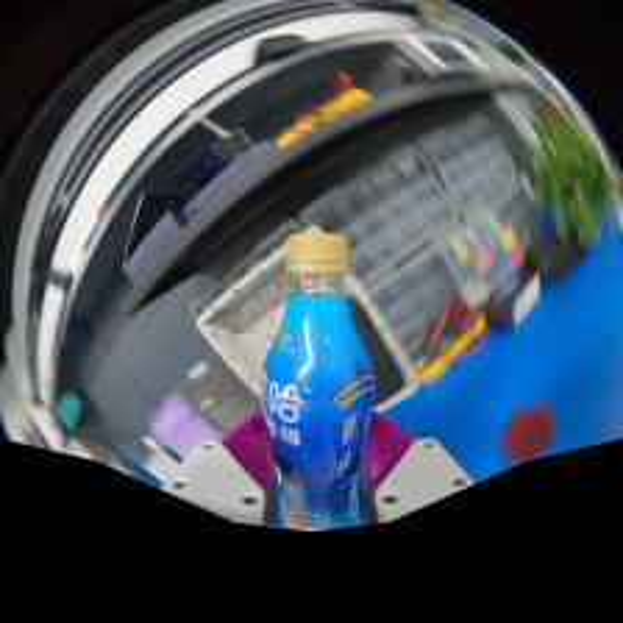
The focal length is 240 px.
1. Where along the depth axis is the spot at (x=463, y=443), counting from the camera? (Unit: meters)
0.263 m
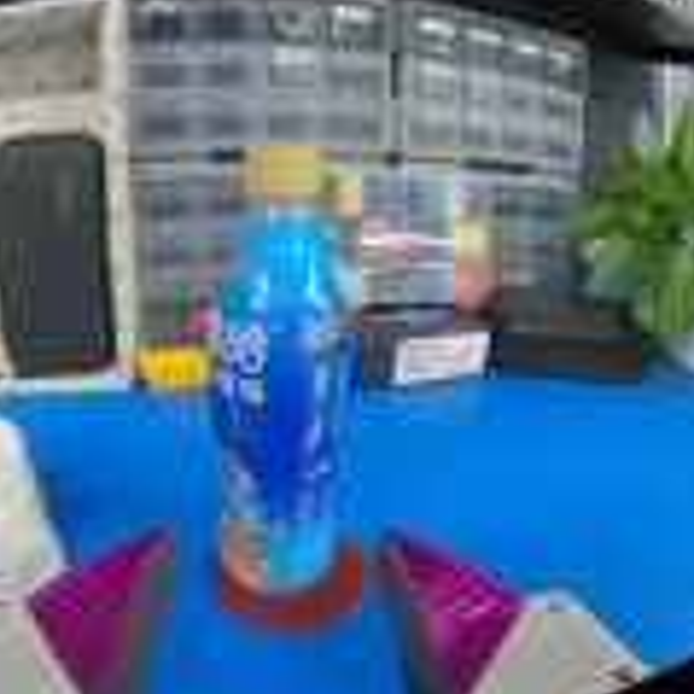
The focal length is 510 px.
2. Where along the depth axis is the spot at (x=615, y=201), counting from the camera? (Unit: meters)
0.529 m
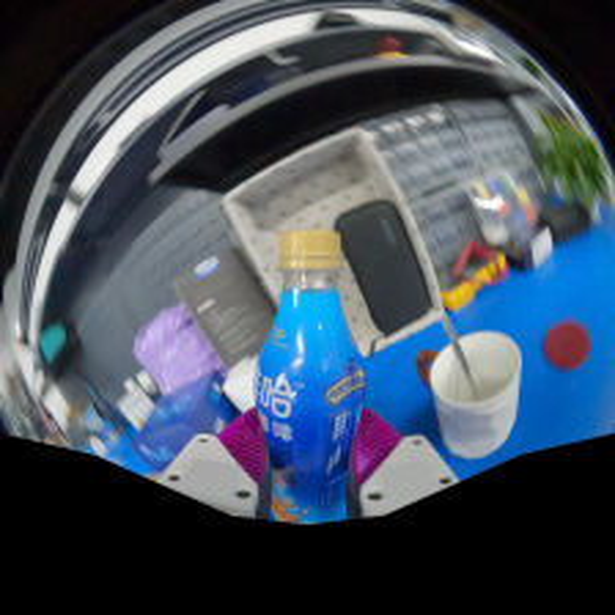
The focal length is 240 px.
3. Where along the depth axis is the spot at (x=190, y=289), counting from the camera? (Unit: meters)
0.396 m
